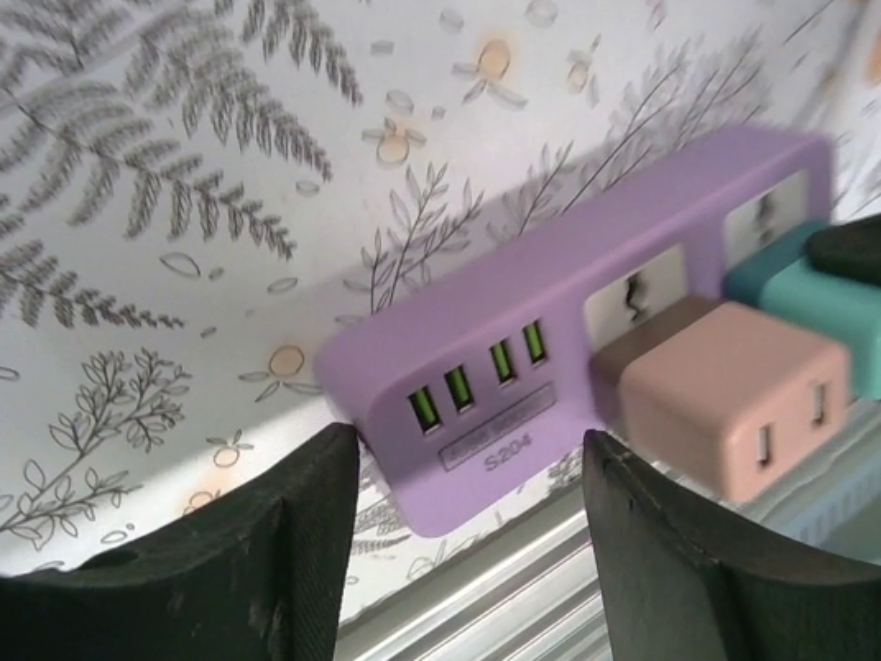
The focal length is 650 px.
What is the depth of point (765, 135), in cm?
18.8
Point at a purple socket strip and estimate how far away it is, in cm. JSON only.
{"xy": [488, 406], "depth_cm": 15.2}
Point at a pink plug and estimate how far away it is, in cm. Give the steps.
Position in the image: (717, 392)
Edge pixels: (624, 335), (821, 443)
Apparent span = √((821 - 624)² + (443 - 335)²) = 225 px
Real span ≈ 5.1 cm
Distance from the camera = focal length · real span / apparent span = 650 · 5.1 / 225 = 14.7 cm
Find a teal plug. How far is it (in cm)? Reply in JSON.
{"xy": [839, 318], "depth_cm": 15.2}
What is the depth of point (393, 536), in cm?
19.4
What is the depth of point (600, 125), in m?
0.18
